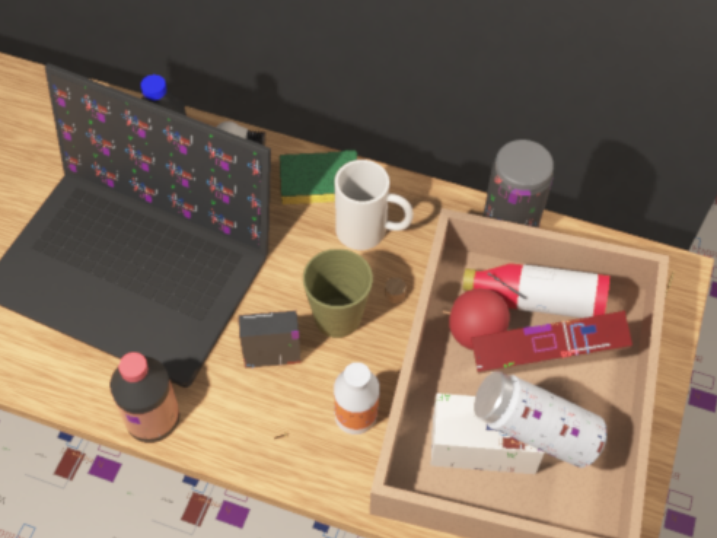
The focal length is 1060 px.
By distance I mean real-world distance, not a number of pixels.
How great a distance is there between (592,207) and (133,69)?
86.3cm

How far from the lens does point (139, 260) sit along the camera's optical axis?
1.425m

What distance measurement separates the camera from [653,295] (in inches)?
53.16

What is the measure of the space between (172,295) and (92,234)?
0.152 m

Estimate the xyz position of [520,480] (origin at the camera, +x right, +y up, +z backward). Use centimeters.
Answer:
(19.6, -25.4, -128.2)

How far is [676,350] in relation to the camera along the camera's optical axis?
137.9 centimetres

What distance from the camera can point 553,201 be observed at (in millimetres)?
1835

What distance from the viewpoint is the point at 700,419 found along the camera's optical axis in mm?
2059

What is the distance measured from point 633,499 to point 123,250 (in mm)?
729

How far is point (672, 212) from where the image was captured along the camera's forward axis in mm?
1749

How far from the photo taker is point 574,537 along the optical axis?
1.174m

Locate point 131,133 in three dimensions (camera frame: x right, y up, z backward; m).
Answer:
(-0.293, 0.175, -1.368)

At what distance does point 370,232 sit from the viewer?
142.0 centimetres

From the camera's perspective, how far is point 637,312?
1.404 meters

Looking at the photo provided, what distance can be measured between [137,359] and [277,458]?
0.221 metres

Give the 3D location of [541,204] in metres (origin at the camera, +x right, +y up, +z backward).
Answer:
(0.239, 0.084, -1.382)
